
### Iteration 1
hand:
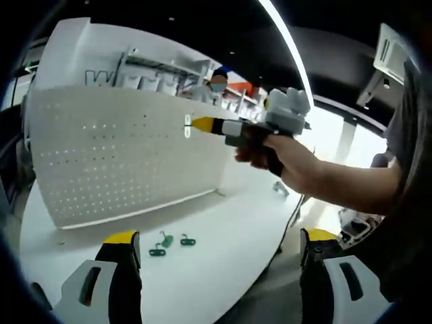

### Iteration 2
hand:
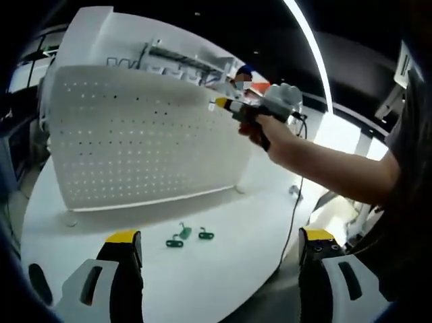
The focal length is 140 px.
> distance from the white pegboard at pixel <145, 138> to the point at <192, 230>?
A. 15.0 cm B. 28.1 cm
B. 28.1 cm
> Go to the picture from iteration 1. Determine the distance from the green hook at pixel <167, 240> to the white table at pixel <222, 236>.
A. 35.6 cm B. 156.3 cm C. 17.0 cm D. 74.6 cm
C. 17.0 cm
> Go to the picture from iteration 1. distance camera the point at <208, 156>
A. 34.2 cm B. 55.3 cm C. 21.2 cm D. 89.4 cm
B. 55.3 cm
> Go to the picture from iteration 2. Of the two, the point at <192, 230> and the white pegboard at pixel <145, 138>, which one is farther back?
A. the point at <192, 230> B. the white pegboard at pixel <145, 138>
A. the point at <192, 230>
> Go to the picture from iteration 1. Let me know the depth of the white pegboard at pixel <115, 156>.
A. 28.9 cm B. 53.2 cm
A. 28.9 cm
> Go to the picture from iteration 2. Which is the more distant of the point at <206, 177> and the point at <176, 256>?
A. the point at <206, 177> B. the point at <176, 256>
A. the point at <206, 177>
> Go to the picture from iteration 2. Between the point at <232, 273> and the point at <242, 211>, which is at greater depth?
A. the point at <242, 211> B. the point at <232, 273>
A. the point at <242, 211>
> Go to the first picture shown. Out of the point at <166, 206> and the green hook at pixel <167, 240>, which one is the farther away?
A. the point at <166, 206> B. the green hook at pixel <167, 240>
A. the point at <166, 206>
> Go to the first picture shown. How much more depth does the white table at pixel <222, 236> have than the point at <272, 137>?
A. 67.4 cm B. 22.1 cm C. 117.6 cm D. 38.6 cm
B. 22.1 cm
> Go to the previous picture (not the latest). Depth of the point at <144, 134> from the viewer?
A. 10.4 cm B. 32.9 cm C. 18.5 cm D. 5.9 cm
B. 32.9 cm
